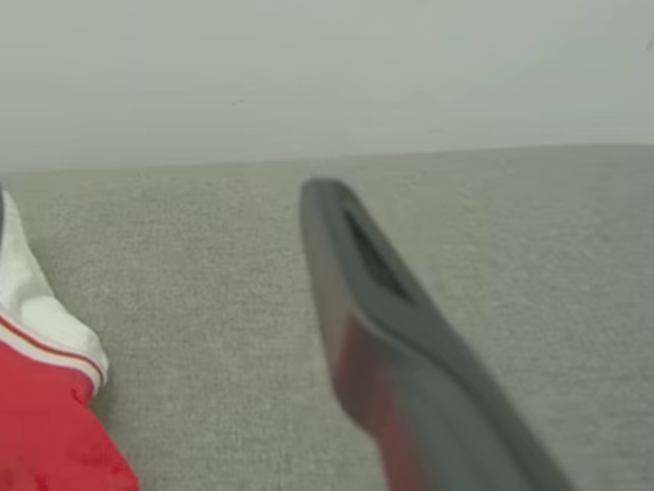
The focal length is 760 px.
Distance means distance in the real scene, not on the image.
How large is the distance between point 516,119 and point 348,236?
0.66 metres

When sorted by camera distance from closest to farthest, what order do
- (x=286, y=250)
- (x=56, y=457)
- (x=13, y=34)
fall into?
(x=56, y=457) → (x=286, y=250) → (x=13, y=34)

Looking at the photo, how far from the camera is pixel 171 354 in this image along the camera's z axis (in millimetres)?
326

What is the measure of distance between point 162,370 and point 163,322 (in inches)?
1.32

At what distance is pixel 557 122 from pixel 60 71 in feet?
1.49

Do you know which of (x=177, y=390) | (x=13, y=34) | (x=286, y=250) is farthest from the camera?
(x=13, y=34)

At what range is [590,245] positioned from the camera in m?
0.43

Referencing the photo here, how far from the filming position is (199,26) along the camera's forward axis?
0.64m

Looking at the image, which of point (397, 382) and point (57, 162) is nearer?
point (397, 382)

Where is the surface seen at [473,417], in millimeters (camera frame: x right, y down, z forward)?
(13, 16, 78)

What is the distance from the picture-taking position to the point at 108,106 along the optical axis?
0.67 meters

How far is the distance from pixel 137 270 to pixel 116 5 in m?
0.34

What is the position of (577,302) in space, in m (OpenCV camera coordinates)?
(0.111, 0.024, 0.383)

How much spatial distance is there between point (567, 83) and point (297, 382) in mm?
495

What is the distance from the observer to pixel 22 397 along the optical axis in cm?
26.2

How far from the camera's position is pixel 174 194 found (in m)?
0.47

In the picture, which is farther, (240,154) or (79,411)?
(240,154)

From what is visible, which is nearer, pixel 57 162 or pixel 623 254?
pixel 623 254

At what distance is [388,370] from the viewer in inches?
3.30

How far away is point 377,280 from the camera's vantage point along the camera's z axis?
0.09 meters

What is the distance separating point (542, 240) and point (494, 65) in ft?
1.02

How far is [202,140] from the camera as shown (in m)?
0.70

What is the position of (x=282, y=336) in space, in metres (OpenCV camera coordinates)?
(-0.020, 0.039, 0.342)
